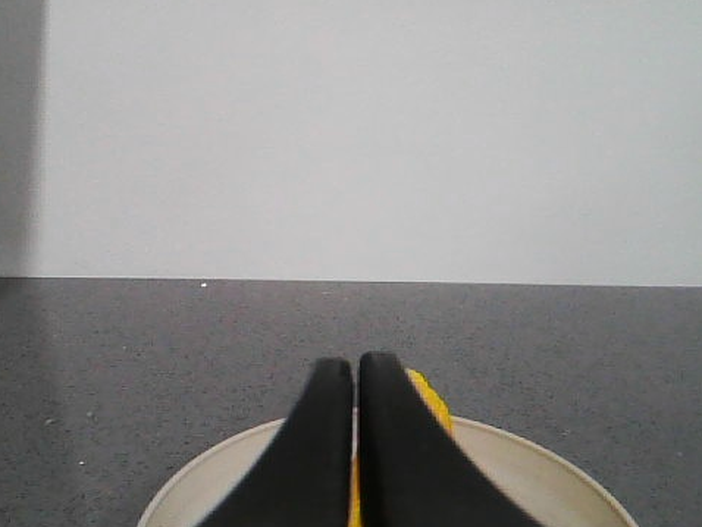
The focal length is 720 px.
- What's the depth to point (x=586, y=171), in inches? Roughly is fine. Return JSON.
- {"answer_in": 26}
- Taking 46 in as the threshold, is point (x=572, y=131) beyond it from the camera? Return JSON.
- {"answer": false}
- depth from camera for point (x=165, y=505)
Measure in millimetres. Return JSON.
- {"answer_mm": 301}
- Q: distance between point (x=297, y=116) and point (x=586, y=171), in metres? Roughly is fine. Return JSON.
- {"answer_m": 0.27}
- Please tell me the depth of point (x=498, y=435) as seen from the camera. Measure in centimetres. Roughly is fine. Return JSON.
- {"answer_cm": 37}
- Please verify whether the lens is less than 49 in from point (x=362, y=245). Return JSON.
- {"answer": true}
